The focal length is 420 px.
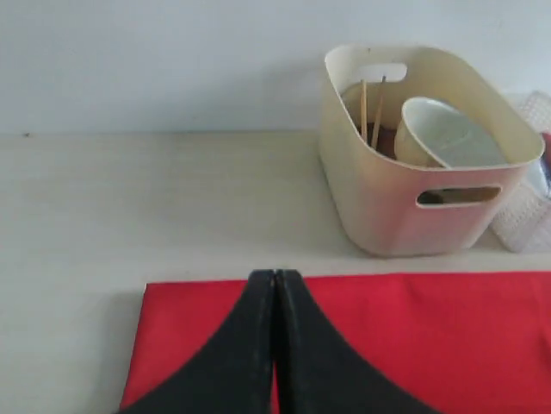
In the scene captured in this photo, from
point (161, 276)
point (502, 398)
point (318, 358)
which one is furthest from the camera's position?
point (161, 276)

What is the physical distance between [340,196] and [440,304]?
0.153 m

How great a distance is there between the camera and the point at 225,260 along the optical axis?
0.453m

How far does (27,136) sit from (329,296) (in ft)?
1.544

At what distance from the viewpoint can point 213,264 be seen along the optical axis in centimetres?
44.8

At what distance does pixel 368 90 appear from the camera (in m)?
0.589

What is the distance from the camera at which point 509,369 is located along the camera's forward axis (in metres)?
0.373

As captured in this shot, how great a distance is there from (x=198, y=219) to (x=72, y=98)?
0.248 metres

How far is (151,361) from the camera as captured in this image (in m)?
0.353

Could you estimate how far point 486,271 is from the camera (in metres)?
0.463

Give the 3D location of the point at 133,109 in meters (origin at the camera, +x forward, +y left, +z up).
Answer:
(0.589, 0.195, 0.109)

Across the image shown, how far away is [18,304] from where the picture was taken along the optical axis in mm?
404

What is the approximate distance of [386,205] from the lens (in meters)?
0.404

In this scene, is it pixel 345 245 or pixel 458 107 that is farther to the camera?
pixel 458 107

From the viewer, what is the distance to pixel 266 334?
8.4 centimetres

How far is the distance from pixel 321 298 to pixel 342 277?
0.032 meters

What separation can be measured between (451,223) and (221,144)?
32.6cm

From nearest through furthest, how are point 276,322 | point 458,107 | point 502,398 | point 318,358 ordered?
point 318,358 → point 276,322 → point 502,398 → point 458,107

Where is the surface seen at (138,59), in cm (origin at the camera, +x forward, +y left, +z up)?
(54.0, 17.2, 16.3)

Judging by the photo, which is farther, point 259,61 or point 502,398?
point 259,61

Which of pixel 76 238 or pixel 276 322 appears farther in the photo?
pixel 76 238

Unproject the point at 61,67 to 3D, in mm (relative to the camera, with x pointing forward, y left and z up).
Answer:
(537, 267, 151)

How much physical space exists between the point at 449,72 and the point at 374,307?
323 millimetres
